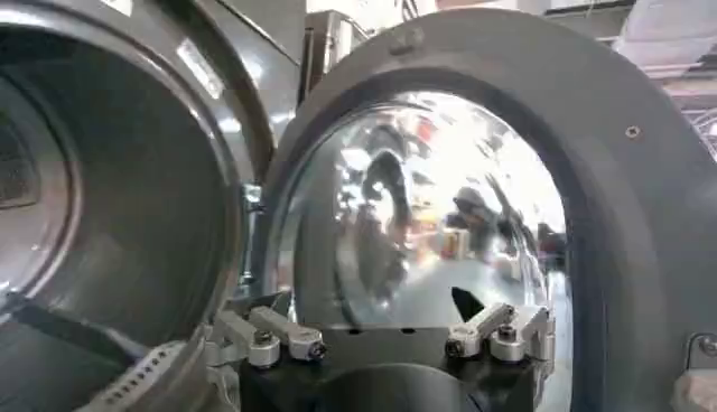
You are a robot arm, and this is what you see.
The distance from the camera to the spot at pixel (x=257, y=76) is 54 centimetres.
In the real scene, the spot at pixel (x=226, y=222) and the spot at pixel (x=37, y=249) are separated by 65 centimetres, point to point.
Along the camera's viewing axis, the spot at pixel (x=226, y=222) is 53 centimetres out.
